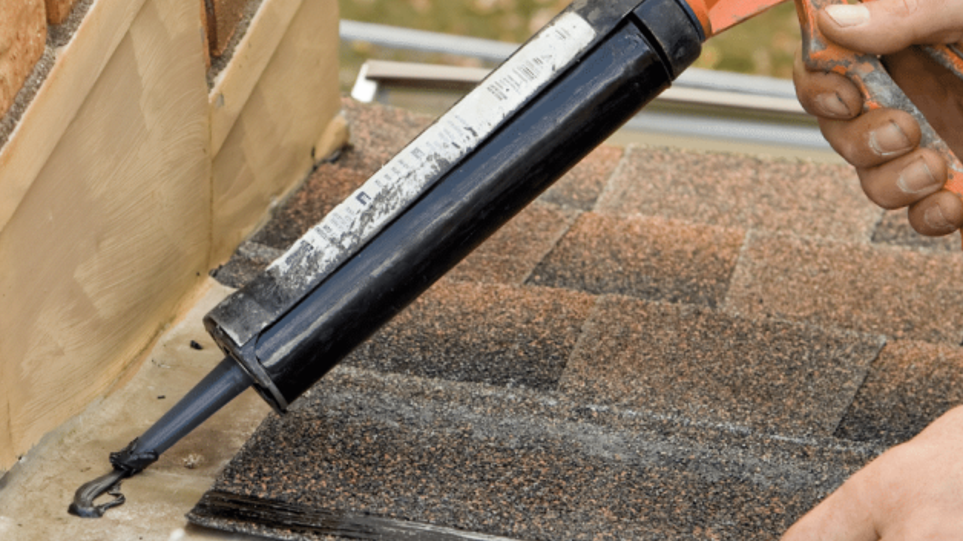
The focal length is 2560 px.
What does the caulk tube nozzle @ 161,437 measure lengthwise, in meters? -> 0.086 m
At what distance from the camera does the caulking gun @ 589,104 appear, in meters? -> 1.007 m
